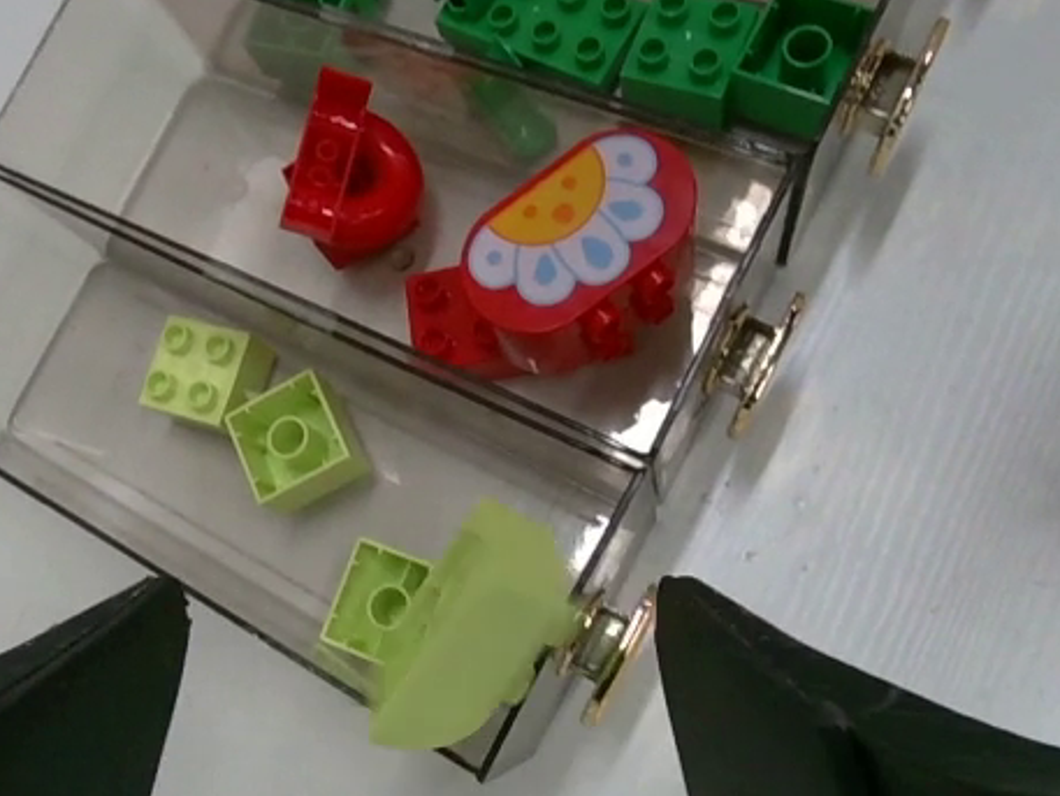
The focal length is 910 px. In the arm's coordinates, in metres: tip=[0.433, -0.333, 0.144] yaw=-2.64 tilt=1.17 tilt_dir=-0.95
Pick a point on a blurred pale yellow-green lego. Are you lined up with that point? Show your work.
Blurred pale yellow-green lego: at (478, 620)
Spot straight below the gripper: (454, 615)
Gap right in the image ≈ 0.004 m
Gap up in the image ≈ -0.001 m
Image right, in the arm's axes = (cos(yaw), sin(yaw)) = (cos(-2.64), sin(-2.64)) = (-0.877, -0.481)
Image up, in the arm's axes = (-sin(yaw), cos(yaw)) = (0.481, -0.877)
Move = gap right × image right + gap up × image up = 0.004 × (-0.877, -0.481) + (-0.001) × (0.481, -0.877) = (-0.004, -0.001) m
Goal = tip + move = (0.433, -0.333) + (-0.004, -0.001) = (0.429, -0.334) m
Distance to move = √((-0.004)² + (-0.001)²) = 0.004 m
Lined up (within 0.02 m)? 0.004 < 0.02, so yes
